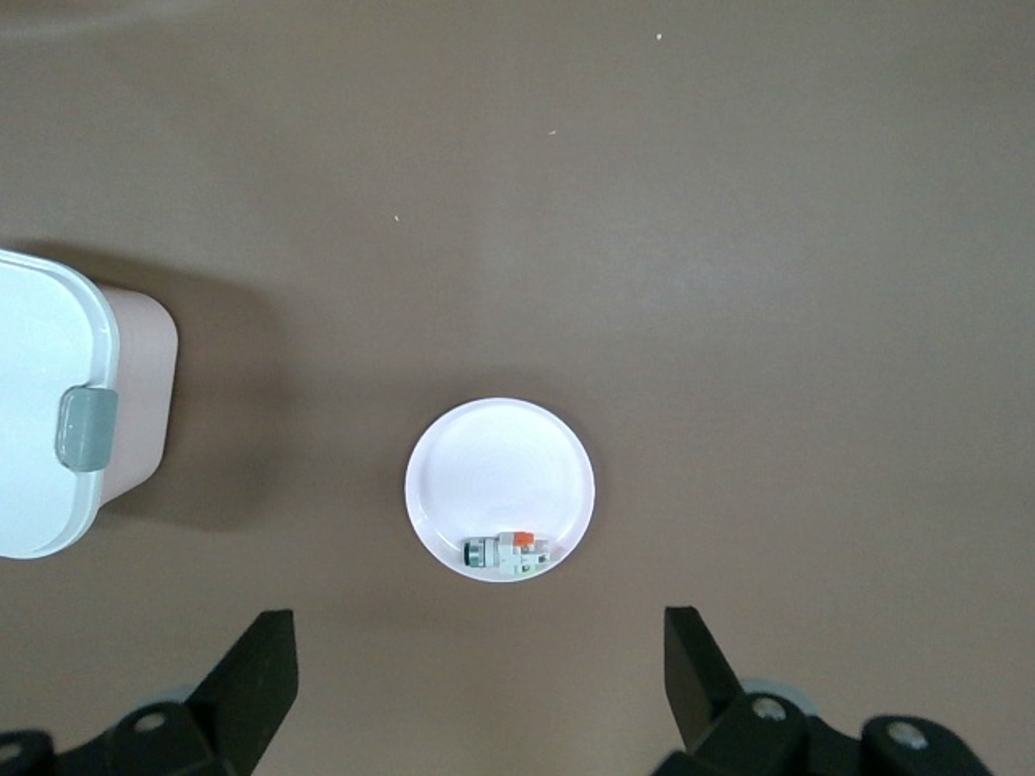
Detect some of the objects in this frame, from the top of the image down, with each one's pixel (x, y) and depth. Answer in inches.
- white plastic container: [88, 369]; 18.5 in
- white round plate: [489, 466]; 24.3 in

